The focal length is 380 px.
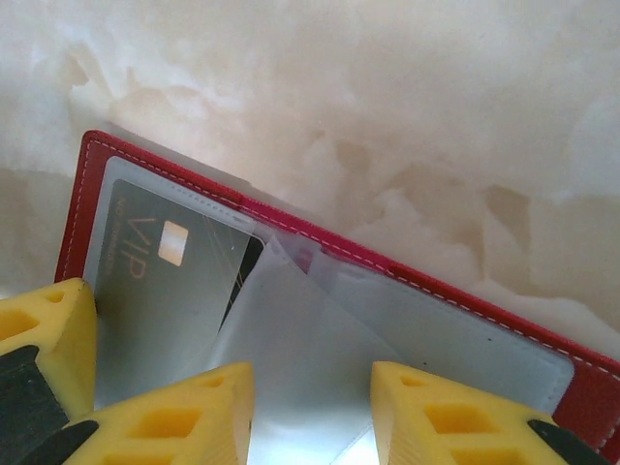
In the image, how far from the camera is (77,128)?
0.124 meters

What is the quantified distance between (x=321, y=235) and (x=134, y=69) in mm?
76

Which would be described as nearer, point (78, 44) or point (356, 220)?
point (356, 220)

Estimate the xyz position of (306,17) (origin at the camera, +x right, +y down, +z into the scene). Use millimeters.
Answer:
(-1, -54, 93)

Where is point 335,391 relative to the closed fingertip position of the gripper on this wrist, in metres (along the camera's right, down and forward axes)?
(0.006, 0.005, 0.006)

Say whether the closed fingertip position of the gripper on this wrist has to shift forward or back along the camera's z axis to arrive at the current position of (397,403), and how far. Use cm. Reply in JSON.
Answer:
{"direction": "back", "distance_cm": 2.3}

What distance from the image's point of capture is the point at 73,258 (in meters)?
0.126

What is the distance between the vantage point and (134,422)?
66 mm

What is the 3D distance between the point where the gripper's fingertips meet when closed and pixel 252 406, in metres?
0.017

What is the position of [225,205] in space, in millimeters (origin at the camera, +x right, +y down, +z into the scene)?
(-23, -8, 104)

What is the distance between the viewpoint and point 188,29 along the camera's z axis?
0.343 feet

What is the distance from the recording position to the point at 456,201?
3.40 inches

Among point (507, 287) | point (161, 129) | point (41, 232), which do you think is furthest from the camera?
point (41, 232)

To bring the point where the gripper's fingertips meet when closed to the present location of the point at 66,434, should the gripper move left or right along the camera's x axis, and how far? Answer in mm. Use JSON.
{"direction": "left", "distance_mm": 41}

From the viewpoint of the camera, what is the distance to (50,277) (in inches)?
5.45

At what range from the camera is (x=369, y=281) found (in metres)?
0.093

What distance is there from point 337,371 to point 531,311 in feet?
0.157

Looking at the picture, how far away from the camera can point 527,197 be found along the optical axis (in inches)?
3.19

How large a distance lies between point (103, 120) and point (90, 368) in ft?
0.246

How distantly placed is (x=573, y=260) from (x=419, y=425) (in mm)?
49

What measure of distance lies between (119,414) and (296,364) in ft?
0.148

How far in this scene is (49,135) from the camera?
5.07 inches

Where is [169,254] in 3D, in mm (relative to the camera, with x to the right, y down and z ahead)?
(-41, 5, 111)

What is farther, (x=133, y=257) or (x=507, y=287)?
(x=133, y=257)

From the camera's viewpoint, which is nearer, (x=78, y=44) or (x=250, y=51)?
(x=250, y=51)

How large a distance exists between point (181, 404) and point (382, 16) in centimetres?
9.3

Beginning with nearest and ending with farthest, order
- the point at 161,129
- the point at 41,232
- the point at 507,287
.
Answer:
the point at 507,287 < the point at 161,129 < the point at 41,232
